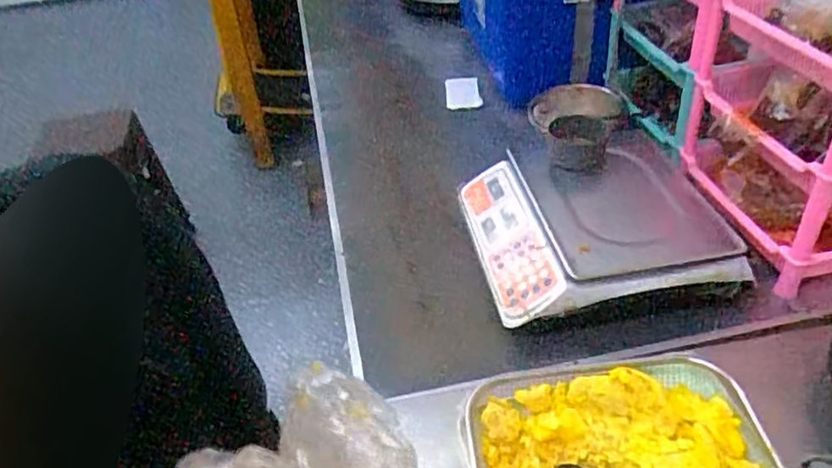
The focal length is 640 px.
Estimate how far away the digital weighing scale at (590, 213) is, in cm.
96.6
